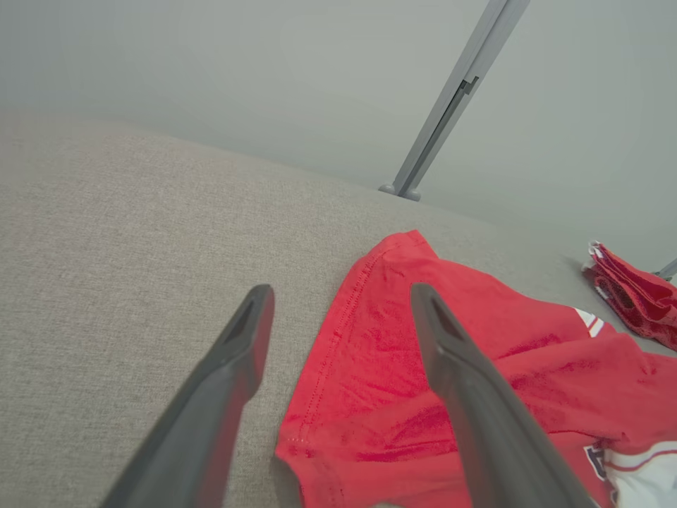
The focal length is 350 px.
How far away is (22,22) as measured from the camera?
508 millimetres

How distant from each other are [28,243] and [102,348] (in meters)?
0.104

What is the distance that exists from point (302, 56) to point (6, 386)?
58.8 centimetres

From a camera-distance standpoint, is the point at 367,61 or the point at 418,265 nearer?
the point at 418,265

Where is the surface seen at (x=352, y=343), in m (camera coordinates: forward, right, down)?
(0.262, 0.010, 0.067)

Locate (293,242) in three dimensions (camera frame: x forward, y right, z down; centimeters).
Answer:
(32.6, -4.2, -1.0)

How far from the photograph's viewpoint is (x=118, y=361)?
0.204m

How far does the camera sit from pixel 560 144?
30.41 inches

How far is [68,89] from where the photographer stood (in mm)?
585

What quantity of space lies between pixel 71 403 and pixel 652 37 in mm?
1000

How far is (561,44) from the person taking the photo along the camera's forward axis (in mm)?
620

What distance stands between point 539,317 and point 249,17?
587mm

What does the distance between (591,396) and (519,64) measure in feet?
2.035

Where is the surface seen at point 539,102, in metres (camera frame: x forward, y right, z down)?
(0.700, 0.420, -0.315)

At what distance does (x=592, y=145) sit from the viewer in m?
0.782

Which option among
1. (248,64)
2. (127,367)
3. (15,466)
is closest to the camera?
(15,466)

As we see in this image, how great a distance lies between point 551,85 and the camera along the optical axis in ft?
2.219

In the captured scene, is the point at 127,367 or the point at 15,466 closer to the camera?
the point at 15,466

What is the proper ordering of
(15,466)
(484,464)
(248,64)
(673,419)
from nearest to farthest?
(484,464) → (15,466) → (673,419) → (248,64)

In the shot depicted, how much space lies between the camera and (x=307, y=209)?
14.93 inches

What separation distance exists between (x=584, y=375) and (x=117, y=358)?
34.7 centimetres

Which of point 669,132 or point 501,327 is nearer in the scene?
point 501,327

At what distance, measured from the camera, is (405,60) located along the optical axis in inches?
24.07
